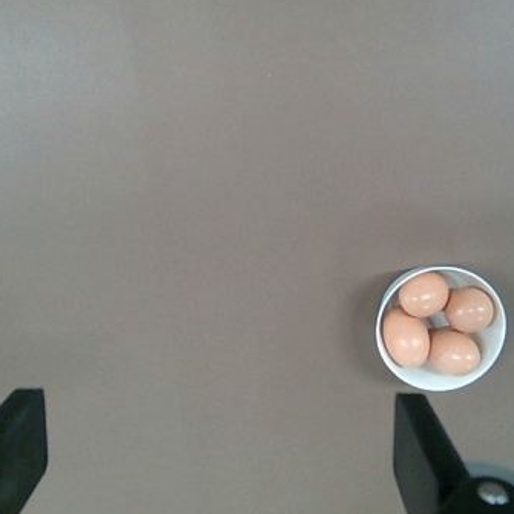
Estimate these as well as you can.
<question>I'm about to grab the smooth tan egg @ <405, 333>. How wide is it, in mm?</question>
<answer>Roughly 42 millimetres.</answer>
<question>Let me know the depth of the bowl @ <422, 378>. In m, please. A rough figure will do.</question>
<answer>Roughly 0.55 metres.</answer>
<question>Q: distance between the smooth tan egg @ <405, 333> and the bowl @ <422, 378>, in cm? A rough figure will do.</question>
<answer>Roughly 5 centimetres.</answer>
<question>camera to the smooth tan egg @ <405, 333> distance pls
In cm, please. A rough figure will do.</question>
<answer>Roughly 54 centimetres.</answer>
